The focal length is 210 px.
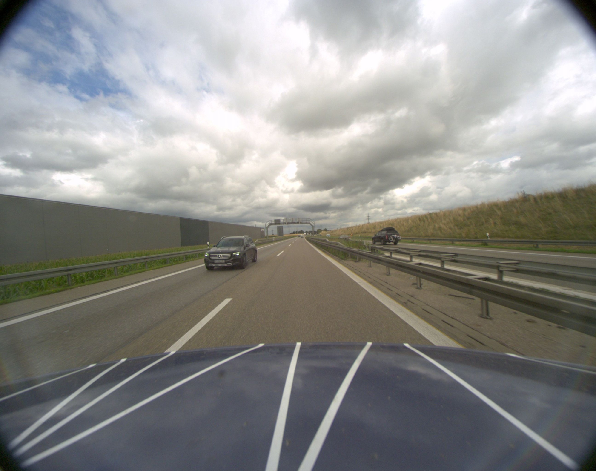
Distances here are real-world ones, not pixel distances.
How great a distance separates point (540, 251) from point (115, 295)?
23193 millimetres

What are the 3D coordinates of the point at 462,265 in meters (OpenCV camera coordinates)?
(4.62, 0.77, 5.92)

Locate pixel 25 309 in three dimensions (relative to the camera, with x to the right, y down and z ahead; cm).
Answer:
(-745, 194, 570)

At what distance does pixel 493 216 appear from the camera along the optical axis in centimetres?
2824

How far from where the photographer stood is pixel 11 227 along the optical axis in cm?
4225

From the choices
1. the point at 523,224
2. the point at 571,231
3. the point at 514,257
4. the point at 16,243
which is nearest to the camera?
the point at 514,257

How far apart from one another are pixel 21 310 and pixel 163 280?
3.60 meters

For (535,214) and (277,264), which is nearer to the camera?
(277,264)

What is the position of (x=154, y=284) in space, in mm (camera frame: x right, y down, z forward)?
(-5500, 1779, 7941)

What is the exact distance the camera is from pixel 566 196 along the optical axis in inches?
868

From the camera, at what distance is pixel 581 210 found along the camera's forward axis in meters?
19.4

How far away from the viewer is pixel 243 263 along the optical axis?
401 inches

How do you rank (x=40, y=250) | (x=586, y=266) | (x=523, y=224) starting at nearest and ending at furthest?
(x=586, y=266) → (x=523, y=224) → (x=40, y=250)

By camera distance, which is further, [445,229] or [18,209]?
[18,209]

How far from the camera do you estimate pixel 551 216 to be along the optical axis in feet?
69.1

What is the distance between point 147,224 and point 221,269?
282 feet

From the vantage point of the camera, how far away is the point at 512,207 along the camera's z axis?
26.8 metres

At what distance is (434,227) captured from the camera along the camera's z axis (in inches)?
1509

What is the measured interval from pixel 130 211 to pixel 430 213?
90.0 m

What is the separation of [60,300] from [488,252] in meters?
22.3

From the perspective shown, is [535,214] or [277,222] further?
[277,222]

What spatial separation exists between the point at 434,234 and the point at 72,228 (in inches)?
3251

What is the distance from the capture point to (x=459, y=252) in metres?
15.0
